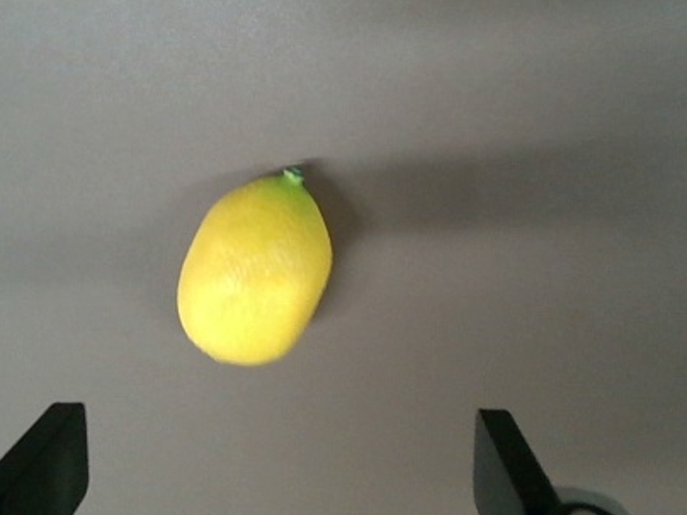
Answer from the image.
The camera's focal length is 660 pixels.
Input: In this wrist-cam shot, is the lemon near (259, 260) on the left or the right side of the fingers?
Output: left
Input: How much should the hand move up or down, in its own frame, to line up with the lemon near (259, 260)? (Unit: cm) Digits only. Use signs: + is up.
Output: 2.4
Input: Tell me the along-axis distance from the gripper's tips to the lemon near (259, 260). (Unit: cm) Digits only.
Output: 11.5
